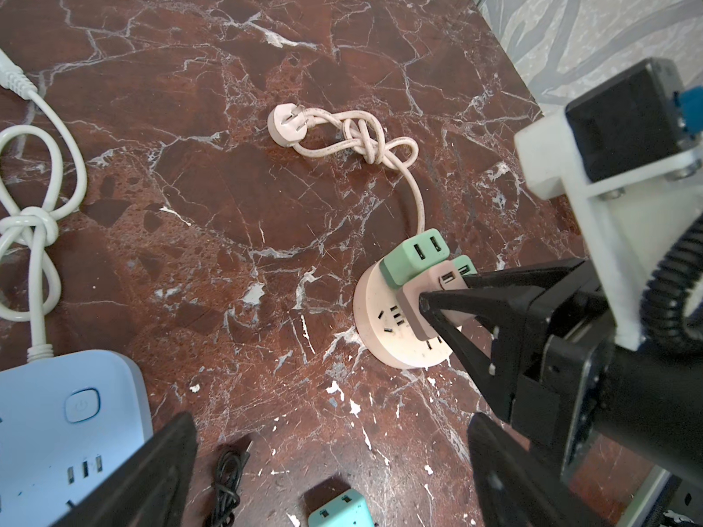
Find the depth of pixel 272,392. Tell me briefly. Answer: It's roughly 22.9 centimetres from the lens.
Depth reading at pixel 456,27? Tell me briefly. Answer: It's about 51.5 centimetres away.
Give me the depth of pixel 397,476. Tell me briefly. Answer: The camera is 24.7 centimetres from pixel 397,476.
Find the depth of pixel 435,137. Tell me briefly. Answer: About 40.2 centimetres from the camera.
How far into the scene is pixel 501,499, counting from the camera? Tell me briefly. Answer: Somewhere near 8.2 centimetres.
Any idea how far pixel 272,392 is from pixel 501,499? Tell me briefly. Answer: Straight line: 18.3 centimetres.
